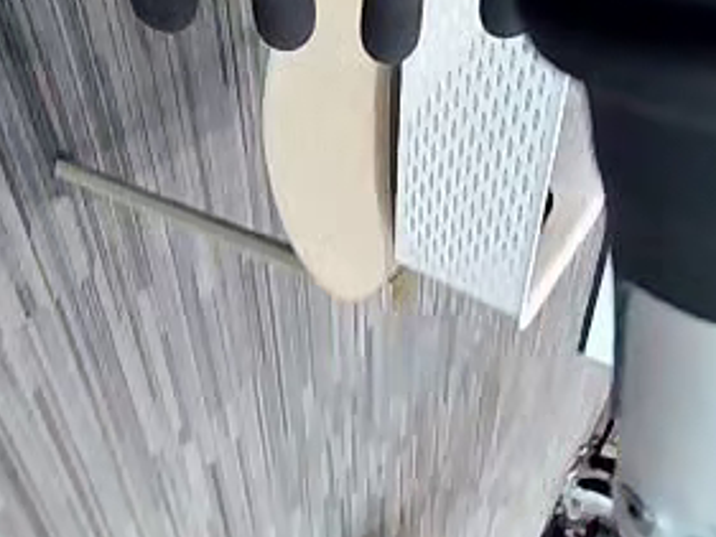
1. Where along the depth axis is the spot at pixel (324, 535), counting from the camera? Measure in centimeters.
around 199.4 centimeters
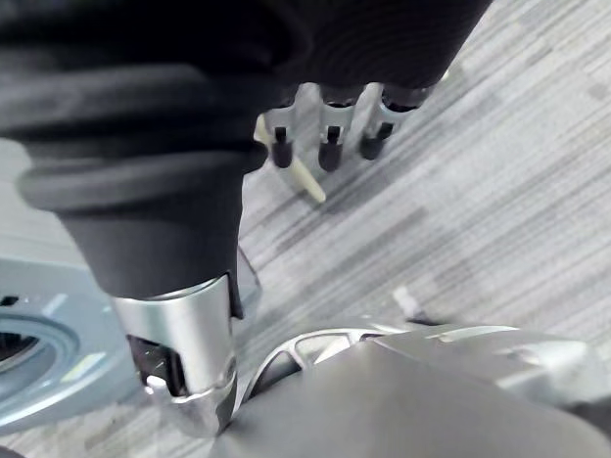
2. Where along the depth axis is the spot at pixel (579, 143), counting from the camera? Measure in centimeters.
around 47.6 centimeters
